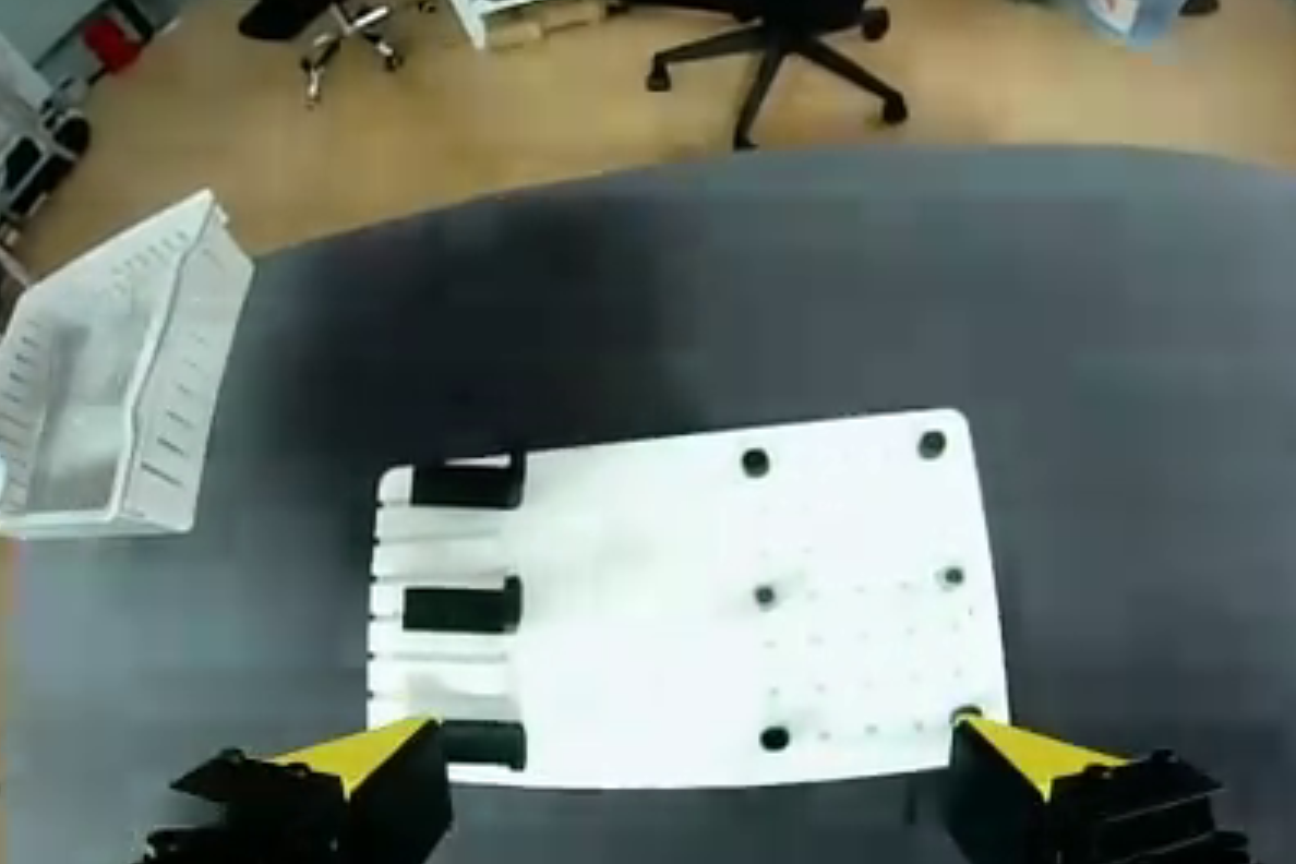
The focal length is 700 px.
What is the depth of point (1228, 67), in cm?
130.1
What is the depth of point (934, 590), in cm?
28.6
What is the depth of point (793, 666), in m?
0.28
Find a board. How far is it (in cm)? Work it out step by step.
Pixel: (698, 590)
Endpoints: (661, 439), (697, 787)
Apparent size = sqrt((697 - 661)**2 + (787 - 439)**2) = 350 px
True size ~ 15.8 cm
Depth = focal length * true size / apparent size = 700 * 15.8 / 350 = 31.6 cm
